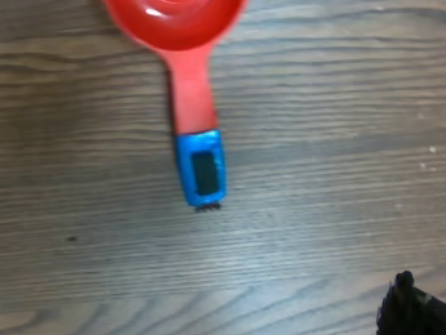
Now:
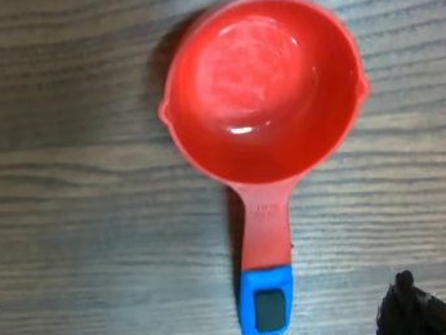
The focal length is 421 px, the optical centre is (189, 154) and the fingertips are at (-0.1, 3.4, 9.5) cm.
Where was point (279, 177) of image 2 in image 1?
[197, 44]
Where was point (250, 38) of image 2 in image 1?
out of view
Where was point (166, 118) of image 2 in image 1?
out of view
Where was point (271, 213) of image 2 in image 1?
[194, 78]
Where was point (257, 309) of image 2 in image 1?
[195, 172]
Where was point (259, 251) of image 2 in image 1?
[189, 115]
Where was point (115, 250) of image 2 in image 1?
[79, 129]
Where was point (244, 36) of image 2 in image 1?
out of view
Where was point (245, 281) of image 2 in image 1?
[182, 144]
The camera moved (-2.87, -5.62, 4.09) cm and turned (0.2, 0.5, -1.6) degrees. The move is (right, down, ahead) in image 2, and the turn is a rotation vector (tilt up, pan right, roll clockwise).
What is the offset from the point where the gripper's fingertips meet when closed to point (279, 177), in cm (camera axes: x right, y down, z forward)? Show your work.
In image 1: (197, 44)
Lens distortion: small
Without the rotation = (197, 44) rotated by (-0.2, -0.5, 1.6) degrees = (196, 46)
Disparity in y = 46 - 177 = -131 px
Pixels from centre = 46 - 154 = -108 px
Depth = (focal length * move down - pixels from centre * move ahead) / disparity = (421 * (-5.62) - (-108) * 4.09) / (-131) = (-2366.02 - (-441.72)) / (-131) = -1924.3 / (-131) = 14.7 cm
Right of the camera = (x - centre x) * depth / focal length = (279 - 189) * 14.7 / 421 = 3.1 cm
Down from the camera = (y - centre y) * depth / focal length = (177 - 154) * 14.7 / 421 = 0.8 cm
From the fingertips = (right, down, depth) - fingertips = (3.1, 0.8, 14.7) - (-0.1, 3.4, 9.5) = (3.2, -2.6, 5.2) cm
Between the fingers? no
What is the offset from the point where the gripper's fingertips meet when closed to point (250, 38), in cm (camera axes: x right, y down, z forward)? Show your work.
In image 1: out of view, so can't triangulate
Depth: about 14.8 cm
Right of the camera = (x - centre x) * depth / focal length = (250 - 189) * 14.8 / 421 = 2.1 cm
Down from the camera = (y - centre y) * depth / focal length = (38 - 154) * 14.8 / 421 = -4.1 cm
From the fingertips = (right, down, depth) - fingertips = (2.1, -4.1, 14.8) - (-0.1, 3.4, 9.5) = (2.2, -7.5, 5.3) cm
Between the fingers? no
